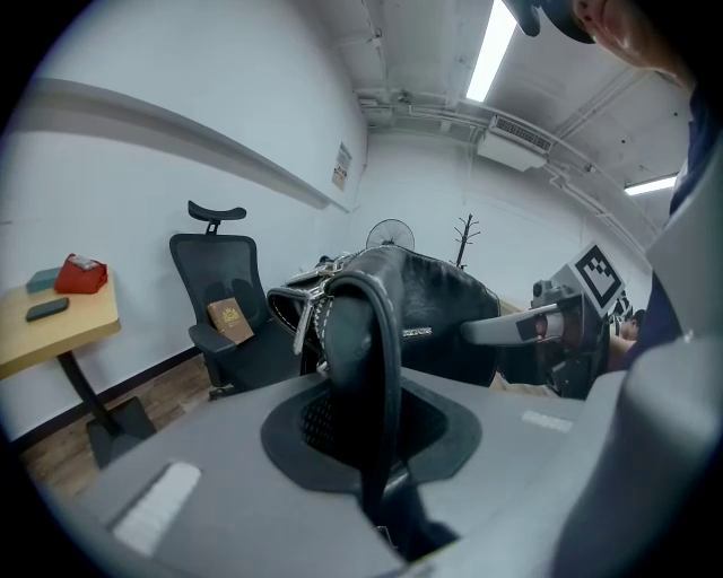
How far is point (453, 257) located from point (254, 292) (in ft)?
8.190

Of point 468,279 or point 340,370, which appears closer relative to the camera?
point 340,370

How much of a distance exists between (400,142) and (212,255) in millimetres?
2973

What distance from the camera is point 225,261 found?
79.0 centimetres

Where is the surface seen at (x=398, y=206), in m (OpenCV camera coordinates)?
(0.517, -1.246, 2.407)

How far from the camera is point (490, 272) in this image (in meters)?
2.245

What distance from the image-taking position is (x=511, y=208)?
203.2 cm

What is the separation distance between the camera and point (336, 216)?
2.316 metres

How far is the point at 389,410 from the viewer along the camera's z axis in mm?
80

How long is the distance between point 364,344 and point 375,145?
3.257 meters

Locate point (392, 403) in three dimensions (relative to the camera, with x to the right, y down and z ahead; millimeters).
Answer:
(15, 61, 79)

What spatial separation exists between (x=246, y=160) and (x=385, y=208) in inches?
77.41

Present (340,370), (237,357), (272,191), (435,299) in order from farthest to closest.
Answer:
(272,191) → (237,357) → (435,299) → (340,370)

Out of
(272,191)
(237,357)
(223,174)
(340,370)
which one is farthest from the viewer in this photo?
(272,191)

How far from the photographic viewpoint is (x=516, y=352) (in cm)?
13.3

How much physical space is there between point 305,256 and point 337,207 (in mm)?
855

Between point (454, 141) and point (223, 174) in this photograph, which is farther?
point (454, 141)

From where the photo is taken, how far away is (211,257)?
0.722 meters

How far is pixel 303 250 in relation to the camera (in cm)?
194.3

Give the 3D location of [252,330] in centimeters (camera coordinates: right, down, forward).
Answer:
(-61.7, 23.4, 83.3)

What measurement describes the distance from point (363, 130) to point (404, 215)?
1463mm

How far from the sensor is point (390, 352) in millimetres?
81

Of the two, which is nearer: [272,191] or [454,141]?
[272,191]
